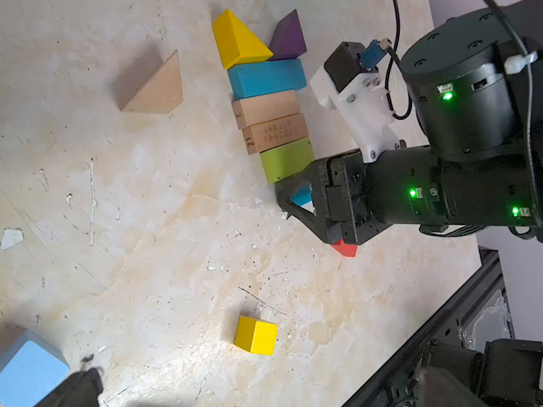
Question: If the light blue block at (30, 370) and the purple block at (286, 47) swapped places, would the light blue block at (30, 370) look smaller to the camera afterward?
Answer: yes

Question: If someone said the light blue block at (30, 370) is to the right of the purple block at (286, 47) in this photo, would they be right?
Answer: no

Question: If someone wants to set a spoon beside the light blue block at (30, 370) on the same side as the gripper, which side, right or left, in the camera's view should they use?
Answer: right

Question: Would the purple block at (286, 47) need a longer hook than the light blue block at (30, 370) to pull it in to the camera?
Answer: yes

